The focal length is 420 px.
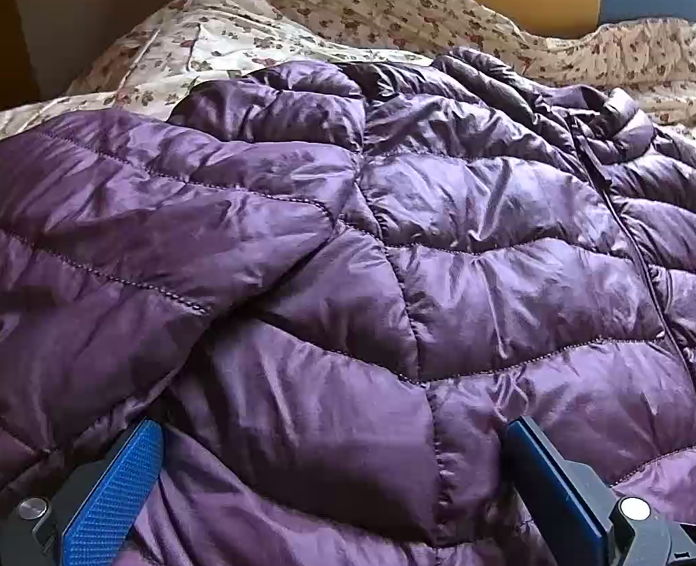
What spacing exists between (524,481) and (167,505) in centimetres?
9.1

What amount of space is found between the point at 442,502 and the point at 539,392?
49 mm

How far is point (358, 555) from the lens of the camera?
8.3cm

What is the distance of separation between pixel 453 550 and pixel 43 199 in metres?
0.167

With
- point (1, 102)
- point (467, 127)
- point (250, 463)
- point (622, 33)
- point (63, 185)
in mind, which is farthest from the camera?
point (1, 102)

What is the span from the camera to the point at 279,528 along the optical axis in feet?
0.277

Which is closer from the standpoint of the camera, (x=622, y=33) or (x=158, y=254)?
(x=158, y=254)

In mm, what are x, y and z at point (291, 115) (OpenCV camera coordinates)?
(-27, -83, 195)

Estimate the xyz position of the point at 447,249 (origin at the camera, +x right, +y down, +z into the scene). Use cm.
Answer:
(3.8, -1.3, 15.6)

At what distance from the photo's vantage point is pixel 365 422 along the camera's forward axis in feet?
0.343

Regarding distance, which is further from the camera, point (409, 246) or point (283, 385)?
point (409, 246)

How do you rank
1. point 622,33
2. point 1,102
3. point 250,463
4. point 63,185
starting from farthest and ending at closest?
1. point 1,102
2. point 622,33
3. point 63,185
4. point 250,463

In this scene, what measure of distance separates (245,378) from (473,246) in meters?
0.102

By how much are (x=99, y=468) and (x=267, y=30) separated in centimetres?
60.5

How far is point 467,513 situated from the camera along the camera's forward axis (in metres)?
0.092

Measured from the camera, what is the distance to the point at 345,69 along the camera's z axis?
237mm

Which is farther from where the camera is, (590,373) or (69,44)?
(69,44)

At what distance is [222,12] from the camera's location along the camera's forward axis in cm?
50.5

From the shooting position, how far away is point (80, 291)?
0.334 ft

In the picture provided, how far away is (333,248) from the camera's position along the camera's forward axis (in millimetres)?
142

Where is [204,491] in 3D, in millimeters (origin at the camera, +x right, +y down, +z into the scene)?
(-34, 50, 88)

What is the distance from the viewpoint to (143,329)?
100 millimetres

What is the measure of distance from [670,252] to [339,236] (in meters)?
0.205
